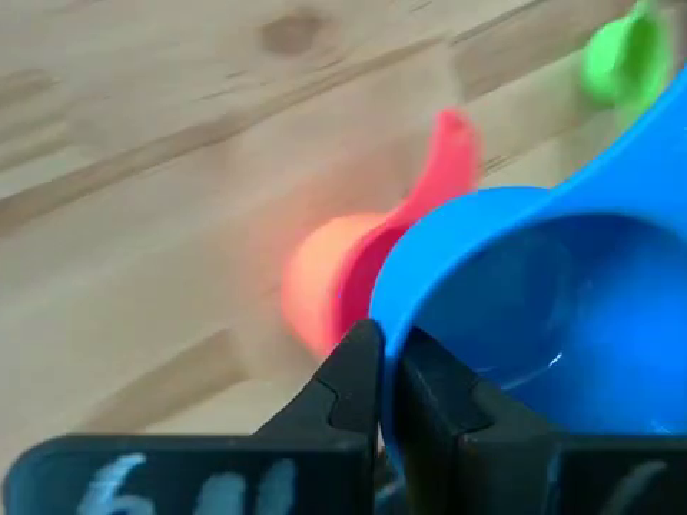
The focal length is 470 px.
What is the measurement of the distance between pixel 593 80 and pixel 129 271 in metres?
0.339

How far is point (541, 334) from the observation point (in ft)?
0.416

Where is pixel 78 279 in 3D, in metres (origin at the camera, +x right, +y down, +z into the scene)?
(-0.112, 0.009, 0.194)

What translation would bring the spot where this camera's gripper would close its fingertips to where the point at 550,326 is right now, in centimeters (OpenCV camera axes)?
(4.6, -0.1, 1.7)

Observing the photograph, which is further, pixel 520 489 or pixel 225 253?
pixel 225 253

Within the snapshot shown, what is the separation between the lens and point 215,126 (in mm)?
214

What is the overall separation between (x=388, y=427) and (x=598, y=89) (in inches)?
13.58

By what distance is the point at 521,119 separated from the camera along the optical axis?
32.3cm

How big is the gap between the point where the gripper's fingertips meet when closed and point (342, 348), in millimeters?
25

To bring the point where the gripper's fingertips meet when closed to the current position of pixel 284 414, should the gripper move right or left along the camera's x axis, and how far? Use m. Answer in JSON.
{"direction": "left", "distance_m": 0.018}

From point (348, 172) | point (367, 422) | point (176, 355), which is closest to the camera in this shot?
point (367, 422)

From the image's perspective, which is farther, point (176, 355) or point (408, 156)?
point (408, 156)

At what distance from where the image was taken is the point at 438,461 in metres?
0.066

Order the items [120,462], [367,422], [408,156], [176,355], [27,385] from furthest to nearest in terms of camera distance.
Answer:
1. [408,156]
2. [176,355]
3. [27,385]
4. [367,422]
5. [120,462]

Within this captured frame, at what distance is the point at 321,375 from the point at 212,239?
0.526ft

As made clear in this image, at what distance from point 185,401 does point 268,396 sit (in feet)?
0.146

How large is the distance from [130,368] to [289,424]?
0.178 meters

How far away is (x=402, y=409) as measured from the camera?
8.5 centimetres

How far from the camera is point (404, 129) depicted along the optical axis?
0.271 meters

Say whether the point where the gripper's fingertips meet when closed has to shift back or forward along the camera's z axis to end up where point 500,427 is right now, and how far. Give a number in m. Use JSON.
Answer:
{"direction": "back", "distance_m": 0.050}

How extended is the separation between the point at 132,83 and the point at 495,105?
0.729ft

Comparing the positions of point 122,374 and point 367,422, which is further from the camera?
point 122,374

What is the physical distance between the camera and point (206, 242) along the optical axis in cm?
22.0

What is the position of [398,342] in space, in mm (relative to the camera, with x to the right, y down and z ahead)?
(11, 16, 89)

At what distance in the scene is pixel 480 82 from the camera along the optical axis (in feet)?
0.972

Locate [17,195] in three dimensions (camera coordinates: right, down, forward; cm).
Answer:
(-12.6, -2.4, 17.8)

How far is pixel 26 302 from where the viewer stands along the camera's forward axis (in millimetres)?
185
